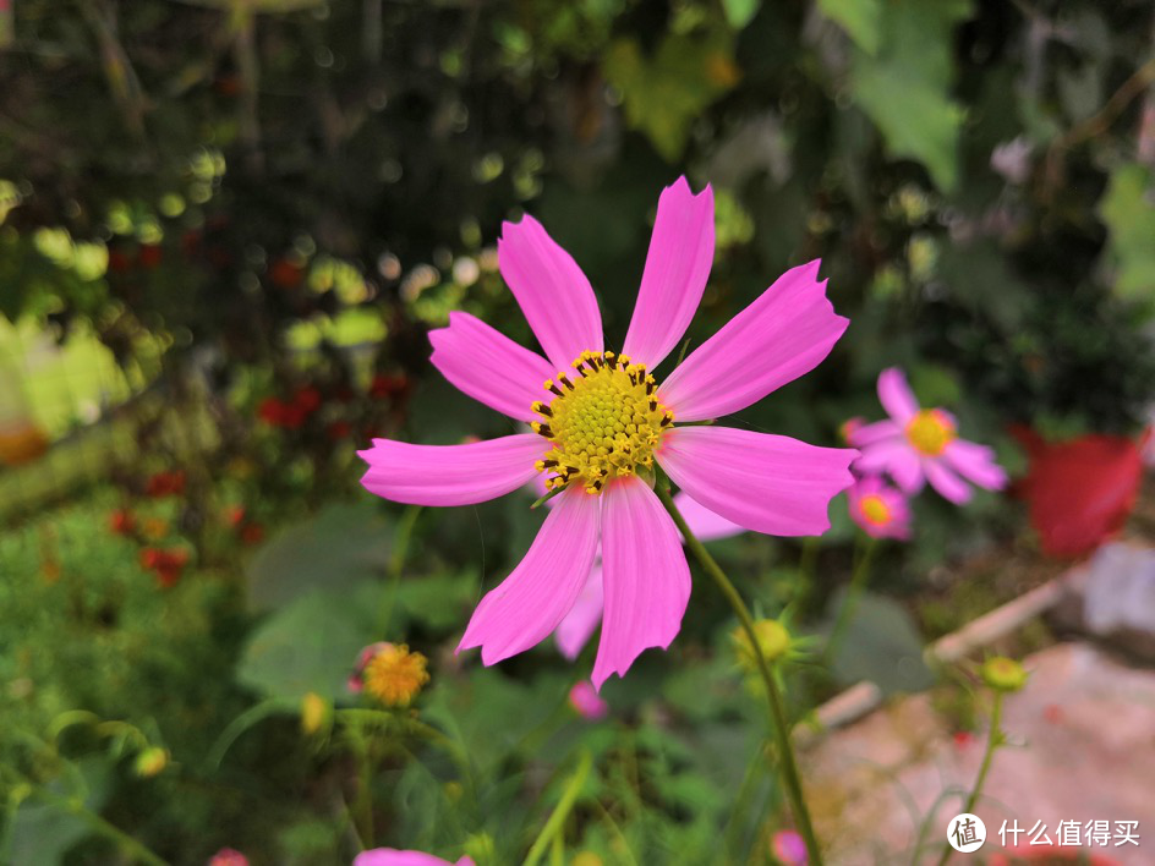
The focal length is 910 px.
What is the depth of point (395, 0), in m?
0.40
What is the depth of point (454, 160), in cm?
41.5
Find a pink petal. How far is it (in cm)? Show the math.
Location: (638, 577)
Opposite edges: (623, 675), (642, 482)
Size in pixels = sqrt((642 - 623)^2 + (675 - 482)^2) = 194 px
Real size ≈ 2.5 cm
Depth = focal length * real size / size in pixels = 910 * 2.5 / 194 = 11.7 cm
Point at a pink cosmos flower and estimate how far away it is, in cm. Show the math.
Location: (622, 432)
Opposite edges: (460, 648), (809, 263)
Size in pixels = sqrt((809 - 460)^2 + (648 - 263)^2) = 520 px
Real size ≈ 6.8 cm
Depth = focal length * real size / size in pixels = 910 * 6.8 / 520 = 11.9 cm
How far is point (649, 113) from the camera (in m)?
0.35
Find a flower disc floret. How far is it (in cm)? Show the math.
Location: (600, 422)
Opposite edges: (552, 489), (640, 365)
Size in pixels = sqrt((640 - 552)^2 + (489 - 365)^2) = 152 px
Real size ≈ 2.1 cm
Depth = focal length * real size / size in pixels = 910 * 2.1 / 152 = 12.6 cm
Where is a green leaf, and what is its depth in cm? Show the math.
Location: (321, 554)
Opposite edges: (248, 587), (390, 524)
Size in pixels = sqrt((390 - 248)^2 + (587 - 524)^2) = 155 px
Real size ≈ 7.0 cm
Depth = focal length * real size / size in pixels = 910 * 7.0 / 155 = 41.1 cm
